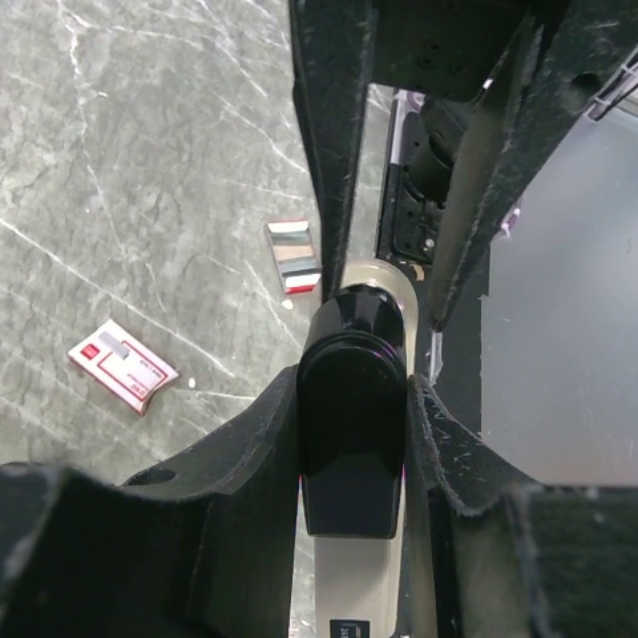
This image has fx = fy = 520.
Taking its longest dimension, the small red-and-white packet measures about 6 cm.
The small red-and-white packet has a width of 4 cm.
